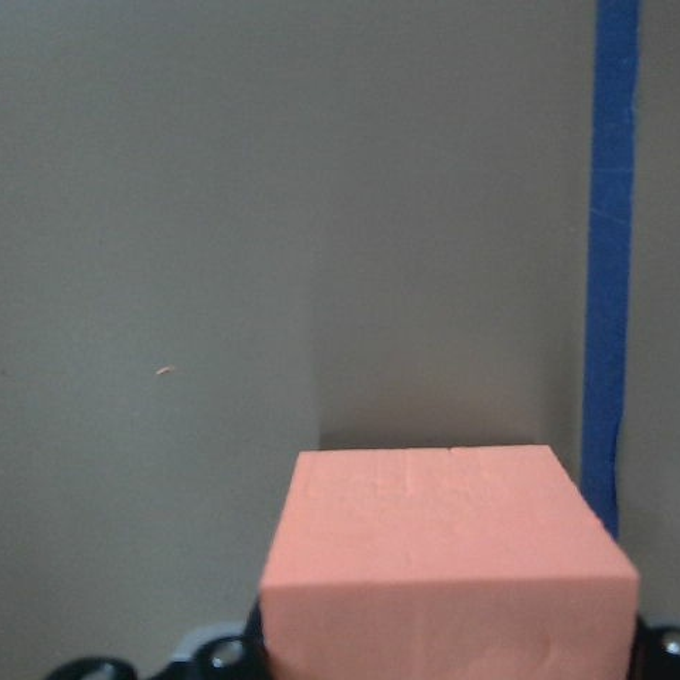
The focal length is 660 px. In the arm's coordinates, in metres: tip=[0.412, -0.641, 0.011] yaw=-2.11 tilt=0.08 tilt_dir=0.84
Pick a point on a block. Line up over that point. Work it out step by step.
Block: pixel (424, 563)
Where the gripper would land: (430, 558)
Gap right in the image ≈ 0.000 m
Gap up in the image ≈ 0.026 m
Image right, in the arm's axes = (cos(yaw), sin(yaw)) = (cos(-2.11), sin(-2.11)) = (-0.513, -0.858)
Image up, in the arm's axes = (-sin(yaw), cos(yaw)) = (0.858, -0.513)
Move = gap right · image right + gap up · image up = 0.000 · (-0.513, -0.858) + 0.026 · (0.858, -0.513) = (0.022, -0.013) m
New position = tip + move = (0.412, -0.641) + (0.022, -0.013) = (0.434, -0.654) m
Length of the move = √(0.022² + (-0.013)²) = 0.026 m
Lined up already (within 0.02 m)? 0.026 ≥ 0.02, so no
